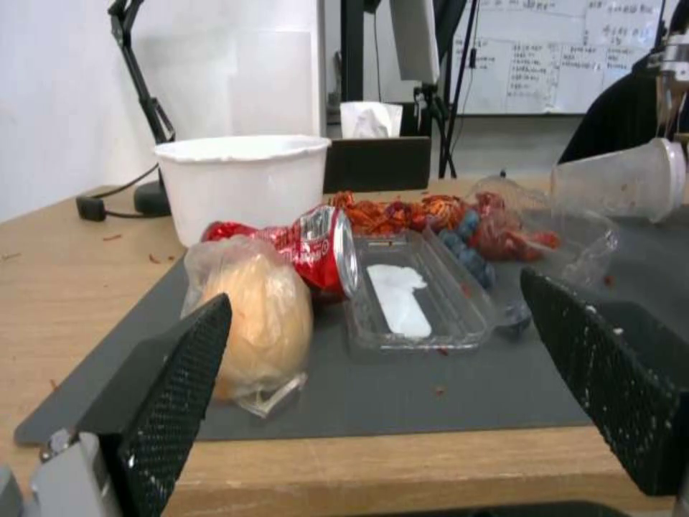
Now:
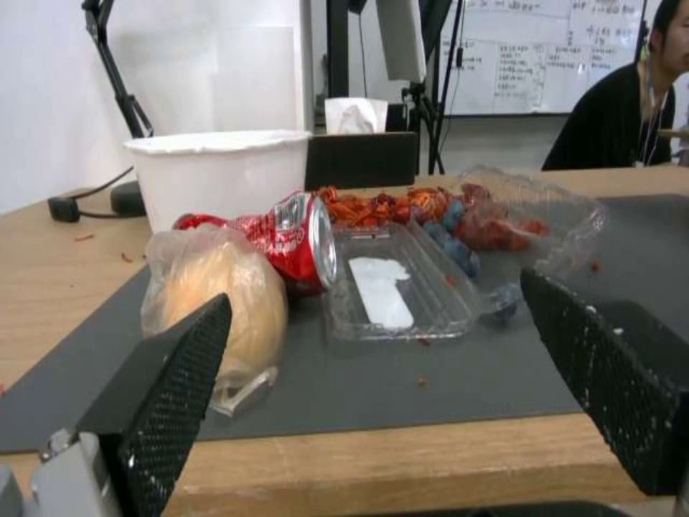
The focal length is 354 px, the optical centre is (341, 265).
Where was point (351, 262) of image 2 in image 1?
[369, 269]
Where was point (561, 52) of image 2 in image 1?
[576, 52]
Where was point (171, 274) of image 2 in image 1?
[209, 284]
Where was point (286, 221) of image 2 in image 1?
[311, 232]
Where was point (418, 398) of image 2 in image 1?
[438, 405]
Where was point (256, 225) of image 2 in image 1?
[283, 235]
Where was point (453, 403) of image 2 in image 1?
[471, 411]
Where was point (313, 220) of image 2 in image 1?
[337, 233]
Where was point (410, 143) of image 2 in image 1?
[424, 149]
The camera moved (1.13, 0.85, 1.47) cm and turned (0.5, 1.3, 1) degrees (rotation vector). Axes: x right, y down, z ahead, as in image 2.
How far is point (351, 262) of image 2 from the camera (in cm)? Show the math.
In image 1: (369, 269)
Lens distortion: small
With the camera's turn undone = (369, 269) rotated by (-0.5, -1.3, -1) degrees = (361, 272)
Parallax in x = 361 − 351 = 10 px
Pixels from centre = 361 − 341 = 20 px
Depth = (focal length × move right − pixels from centre × move ahead) / parallax = (354 × 1.13 − 20 × 1.47) / 10 = (400.02 − 29.4) / 10 = 370.62 / 10 = 37.1 cm
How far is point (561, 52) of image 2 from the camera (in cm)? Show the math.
In image 1: (576, 52)
Lens distortion: small, but non-square pixels can throw off triangulation
Depth ≈ 248.5 cm
